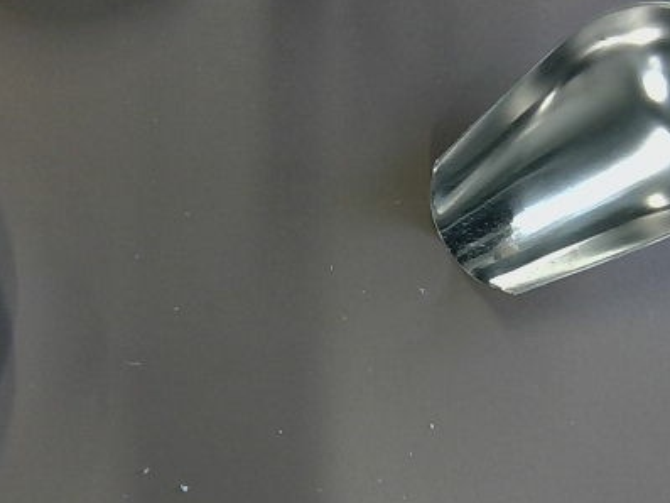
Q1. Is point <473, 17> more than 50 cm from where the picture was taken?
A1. No

